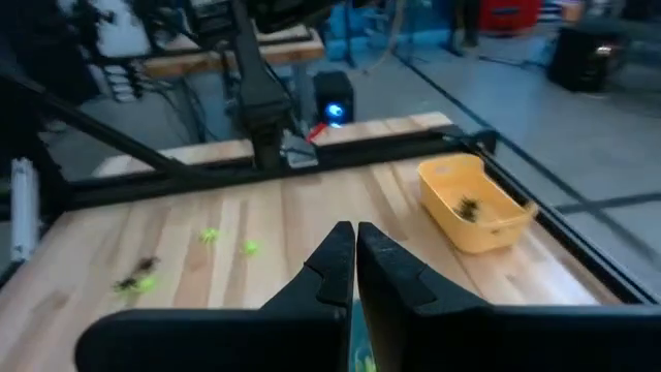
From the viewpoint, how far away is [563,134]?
233.7 centimetres

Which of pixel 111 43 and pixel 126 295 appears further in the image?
pixel 111 43

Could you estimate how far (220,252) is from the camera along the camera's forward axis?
0.464 meters

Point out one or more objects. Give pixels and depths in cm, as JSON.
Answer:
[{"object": "orange bin", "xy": [476, 211], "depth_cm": 48.5}]

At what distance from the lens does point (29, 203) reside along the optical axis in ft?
1.654

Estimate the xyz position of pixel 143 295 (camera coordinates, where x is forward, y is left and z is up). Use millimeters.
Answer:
(412, 229, -138)

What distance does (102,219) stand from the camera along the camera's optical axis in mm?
547

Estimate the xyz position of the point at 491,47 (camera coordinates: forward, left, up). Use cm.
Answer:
(426.9, -207.8, 174.1)

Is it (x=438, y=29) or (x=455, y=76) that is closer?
(x=455, y=76)

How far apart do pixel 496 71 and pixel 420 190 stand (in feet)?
11.768

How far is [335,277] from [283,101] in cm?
49.5

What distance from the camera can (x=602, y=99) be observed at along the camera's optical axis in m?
2.753

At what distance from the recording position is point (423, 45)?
4640mm

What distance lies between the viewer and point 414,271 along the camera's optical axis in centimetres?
7.3

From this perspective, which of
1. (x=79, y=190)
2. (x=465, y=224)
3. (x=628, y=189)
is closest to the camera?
(x=465, y=224)

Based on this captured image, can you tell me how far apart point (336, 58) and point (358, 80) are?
90.9cm

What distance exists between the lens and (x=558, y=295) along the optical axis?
368mm

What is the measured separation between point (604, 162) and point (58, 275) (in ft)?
8.501
